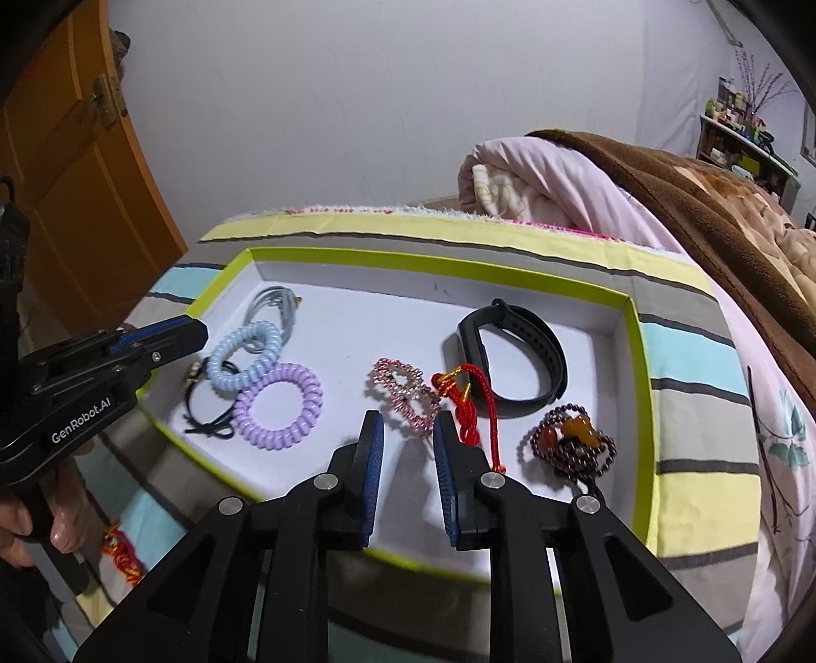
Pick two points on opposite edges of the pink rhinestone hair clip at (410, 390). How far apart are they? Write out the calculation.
True size ≈ 2.0 cm
Opposite edges: (391, 405), (423, 381)
Size in pixels = √((423 − 391)² + (405 − 381)²) = 40 px
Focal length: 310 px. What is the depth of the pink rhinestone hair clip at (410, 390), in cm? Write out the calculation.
Distance from the camera = focal length × true size / size in pixels = 310 × 2.0 / 40 = 15.5 cm
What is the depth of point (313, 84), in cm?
75.9
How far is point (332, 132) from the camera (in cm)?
91.6
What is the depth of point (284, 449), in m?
0.149
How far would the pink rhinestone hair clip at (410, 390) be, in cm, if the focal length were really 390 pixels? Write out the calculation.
Distance from the camera = focal length × true size / size in pixels = 390 × 2.0 / 40 = 19.5 cm
